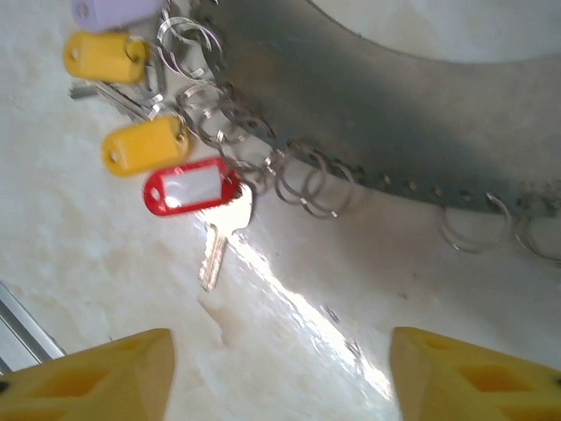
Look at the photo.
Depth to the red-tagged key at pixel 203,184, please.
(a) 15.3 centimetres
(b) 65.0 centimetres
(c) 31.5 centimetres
a

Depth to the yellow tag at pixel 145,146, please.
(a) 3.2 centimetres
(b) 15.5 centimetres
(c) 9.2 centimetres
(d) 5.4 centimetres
b

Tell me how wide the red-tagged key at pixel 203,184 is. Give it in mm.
21 millimetres

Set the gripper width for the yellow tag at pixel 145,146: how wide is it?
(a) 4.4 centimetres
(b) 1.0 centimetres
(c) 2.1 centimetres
c

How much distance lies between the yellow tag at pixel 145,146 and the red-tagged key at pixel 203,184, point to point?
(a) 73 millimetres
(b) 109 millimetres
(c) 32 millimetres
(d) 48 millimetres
c

